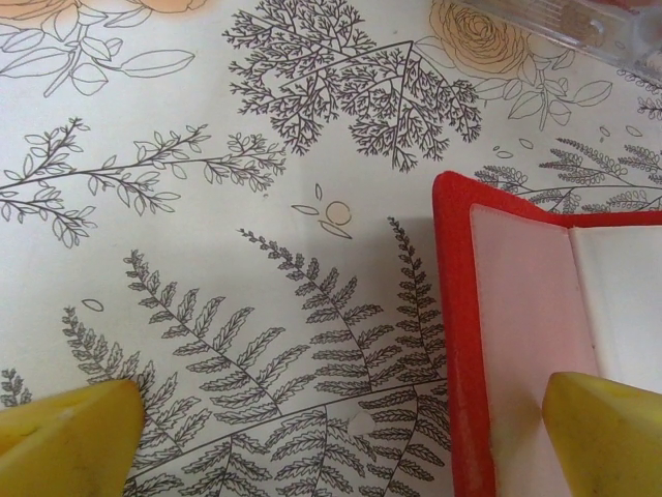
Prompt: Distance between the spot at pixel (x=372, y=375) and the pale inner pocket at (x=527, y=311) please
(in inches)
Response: around 1.7 inches

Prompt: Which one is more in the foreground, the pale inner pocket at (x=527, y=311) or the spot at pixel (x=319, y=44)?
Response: the pale inner pocket at (x=527, y=311)

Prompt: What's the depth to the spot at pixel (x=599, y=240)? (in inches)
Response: around 4.9 inches

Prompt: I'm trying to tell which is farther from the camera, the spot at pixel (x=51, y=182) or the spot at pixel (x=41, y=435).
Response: the spot at pixel (x=51, y=182)

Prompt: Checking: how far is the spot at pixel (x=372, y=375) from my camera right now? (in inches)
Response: around 4.3 inches

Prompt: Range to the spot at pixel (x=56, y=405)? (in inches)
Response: around 3.1 inches

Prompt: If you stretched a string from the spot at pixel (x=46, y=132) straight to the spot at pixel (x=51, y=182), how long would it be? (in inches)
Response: around 0.6 inches

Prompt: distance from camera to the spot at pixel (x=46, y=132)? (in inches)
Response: around 4.2 inches

